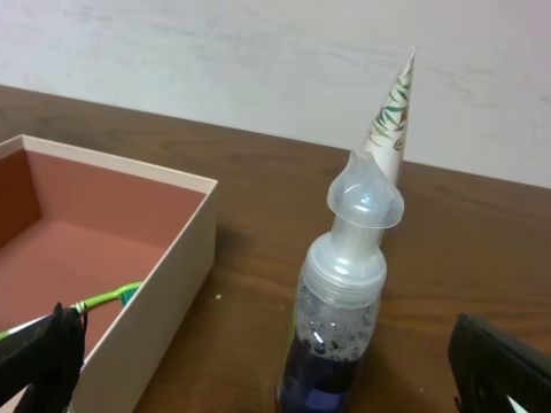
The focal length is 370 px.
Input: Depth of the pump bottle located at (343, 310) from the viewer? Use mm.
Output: 174 mm
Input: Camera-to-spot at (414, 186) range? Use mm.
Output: 536 mm
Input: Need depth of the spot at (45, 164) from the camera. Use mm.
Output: 329 mm
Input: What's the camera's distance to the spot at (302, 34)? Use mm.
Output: 521 mm
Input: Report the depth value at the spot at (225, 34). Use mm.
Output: 538 mm
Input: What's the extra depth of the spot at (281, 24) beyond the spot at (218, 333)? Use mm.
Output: 225 mm
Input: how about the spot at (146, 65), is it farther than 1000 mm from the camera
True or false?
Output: False
